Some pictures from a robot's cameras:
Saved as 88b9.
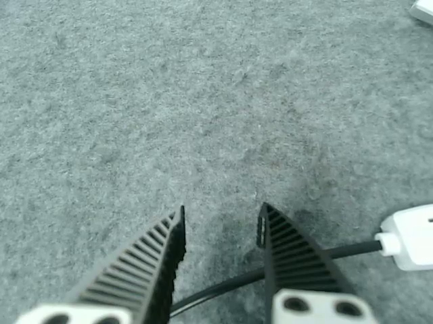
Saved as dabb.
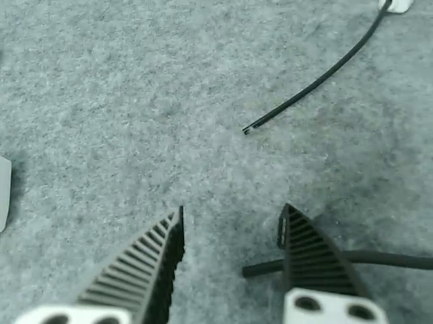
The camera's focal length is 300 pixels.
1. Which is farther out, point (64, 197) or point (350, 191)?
point (64, 197)
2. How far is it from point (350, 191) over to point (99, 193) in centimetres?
15.0
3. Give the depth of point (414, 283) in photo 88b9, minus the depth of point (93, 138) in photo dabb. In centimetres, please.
-4.9
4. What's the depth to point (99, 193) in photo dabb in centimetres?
19.3
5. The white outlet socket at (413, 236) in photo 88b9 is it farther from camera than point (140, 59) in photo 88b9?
no
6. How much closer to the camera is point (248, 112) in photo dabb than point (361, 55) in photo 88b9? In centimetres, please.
4.9
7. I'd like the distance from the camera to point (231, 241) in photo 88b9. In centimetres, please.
18.1
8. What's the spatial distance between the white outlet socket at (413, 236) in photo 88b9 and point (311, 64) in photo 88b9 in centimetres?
15.4
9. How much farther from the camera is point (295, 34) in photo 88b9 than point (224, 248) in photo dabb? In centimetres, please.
10.1
